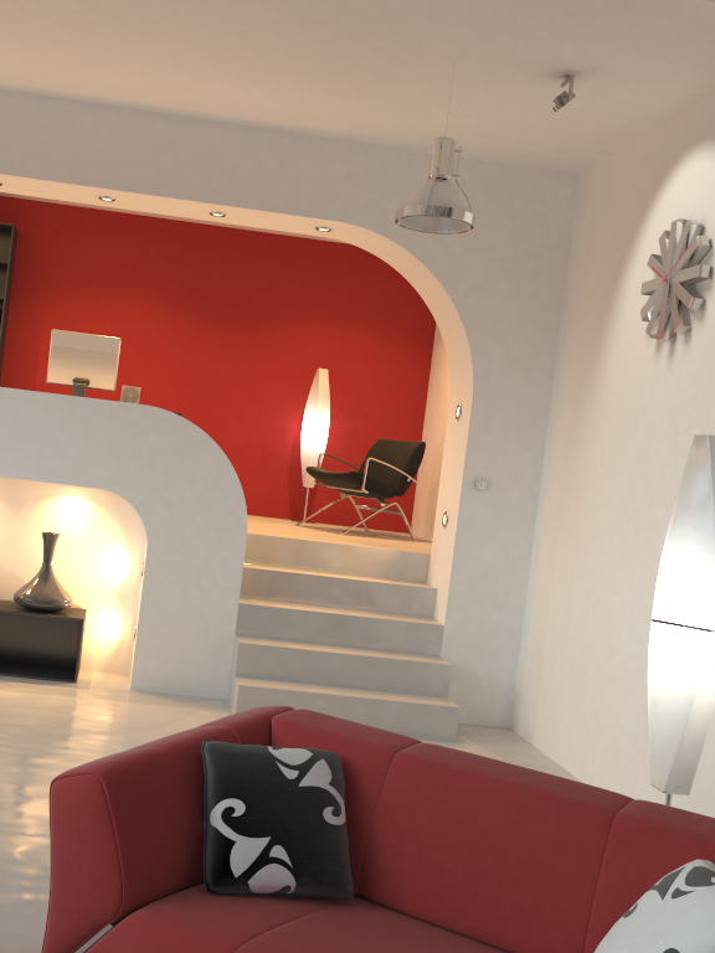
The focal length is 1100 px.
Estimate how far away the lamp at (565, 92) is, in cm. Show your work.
Opposite edges: (570, 72), (554, 112)
Real span ≈ 20.6 cm
Span in the image = sqrt((570 - 554)^2 + (112 - 72)^2) = 43 px
Distance = focal length * real span / span in the image = 1100 * 20.6 / 43 = 527.0 cm
